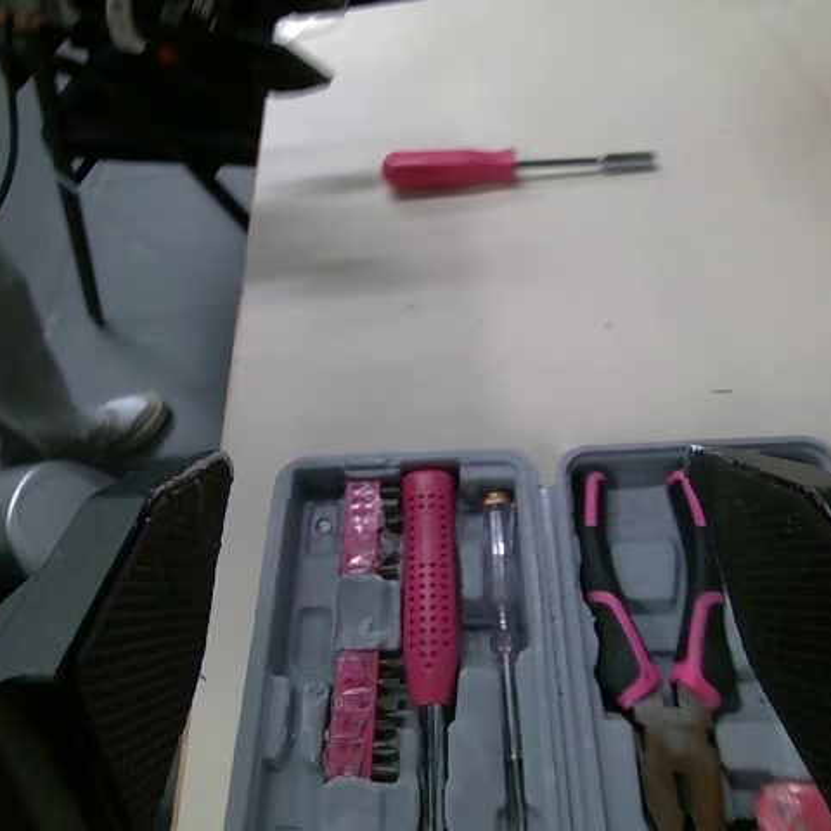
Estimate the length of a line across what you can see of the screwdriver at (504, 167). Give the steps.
Actual span ≈ 17.9 cm
Edges: (383, 172), (654, 162)
Span in the image = √((654 - 383)² + (172 - 162)²) = 271 px
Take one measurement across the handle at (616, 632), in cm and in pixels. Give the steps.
Actual span ≈ 8.2 cm
Edges: (581, 505), (636, 704)
Span in the image = √((636 - 581)² + (704 - 505)²) = 206 px
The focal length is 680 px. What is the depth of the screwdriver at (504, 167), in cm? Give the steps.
Distance from the camera = focal length × actual span / span in the image = 680 × 17.9 / 271 = 44.9 cm
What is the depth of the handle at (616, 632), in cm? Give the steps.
Distance from the camera = focal length × actual span / span in the image = 680 × 8.2 / 206 = 27.1 cm
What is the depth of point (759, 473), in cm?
8.4
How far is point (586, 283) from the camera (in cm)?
39.1
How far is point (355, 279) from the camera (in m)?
0.415
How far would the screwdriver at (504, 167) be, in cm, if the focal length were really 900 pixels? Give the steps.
Distance from the camera = focal length × actual span / span in the image = 900 × 17.9 / 271 = 59.4 cm
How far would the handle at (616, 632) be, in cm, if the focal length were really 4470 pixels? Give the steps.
Distance from the camera = focal length × actual span / span in the image = 4470 × 8.2 / 206 = 177.9 cm
